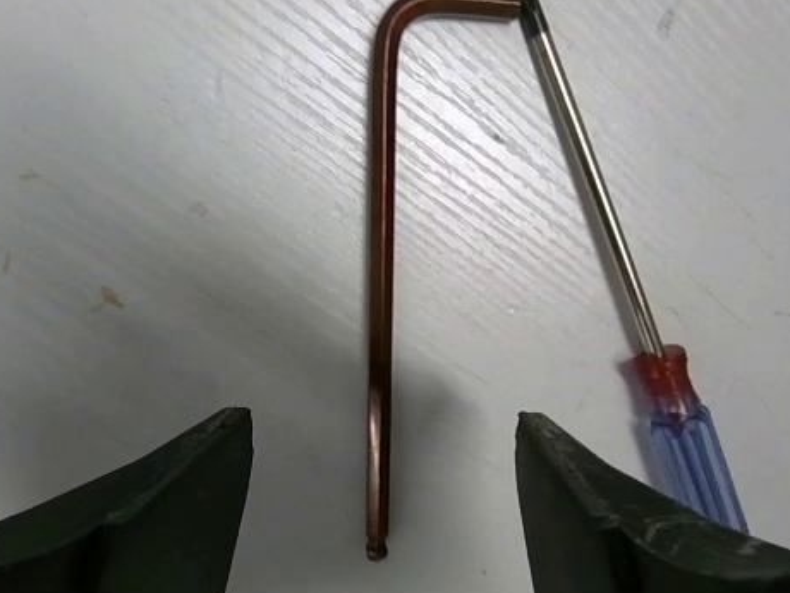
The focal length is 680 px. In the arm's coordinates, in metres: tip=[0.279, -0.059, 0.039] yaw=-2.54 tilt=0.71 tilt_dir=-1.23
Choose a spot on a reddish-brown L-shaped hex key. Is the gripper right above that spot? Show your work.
Reddish-brown L-shaped hex key: at (454, 0)
Where the gripper would land: (361, 394)
Gap right in the picture ≈ 0.022 m
Gap up in the picture ≈ 0.094 m
Picture right, in the arm's axes = (cos(yaw), sin(yaw)) = (cos(-2.54), sin(-2.54)) = (-0.824, -0.566)
Picture up, in the arm's axes = (-sin(yaw), cos(yaw)) = (0.566, -0.824)
Move = gap right × picture right + gap up × picture up = 0.022 × (-0.824, -0.566) + 0.094 × (0.566, -0.824) = (0.035, -0.090) m
New position = tip + move = (0.279, -0.059) + (0.035, -0.090) = (0.314, -0.149) m
Length of the move = √(0.035² + (-0.090)²) = 0.097 m
Lined up (within 0.02 m)? 0.097 ≥ 0.02, so no
